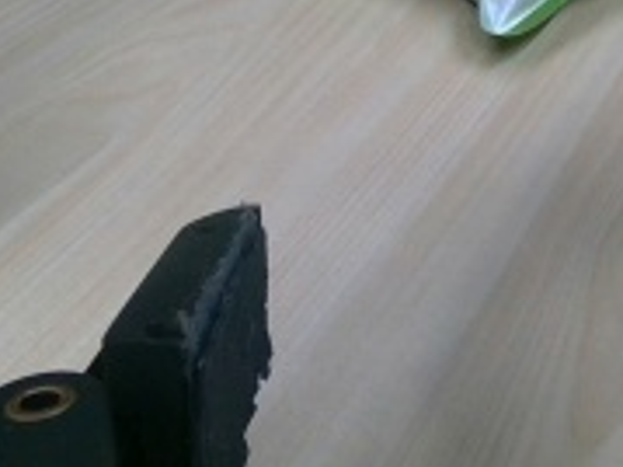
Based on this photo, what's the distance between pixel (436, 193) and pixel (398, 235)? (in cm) 2.0 cm
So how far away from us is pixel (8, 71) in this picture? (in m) 0.262 m
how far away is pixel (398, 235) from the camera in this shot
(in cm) 21.3 cm
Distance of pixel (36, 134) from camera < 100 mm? no
